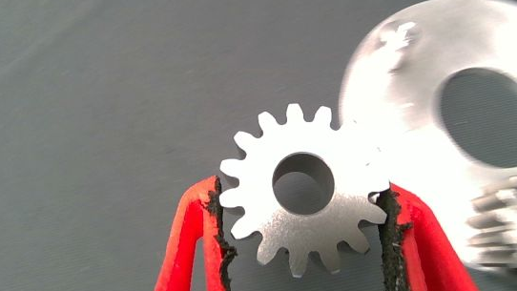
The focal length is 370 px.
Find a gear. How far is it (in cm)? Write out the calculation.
Position in the image: (286, 147)
Opposite edges: (249, 134), (349, 245)
Size in pixels = √((349 − 249)² + (245 − 134)²) = 149 px
Real size ≈ 3.4 cm
Depth = focal length × real size / size in pixels = 370 × 3.4 / 149 = 8.4 cm
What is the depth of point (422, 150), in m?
0.165
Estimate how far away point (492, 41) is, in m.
0.183
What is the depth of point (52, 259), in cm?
16.0
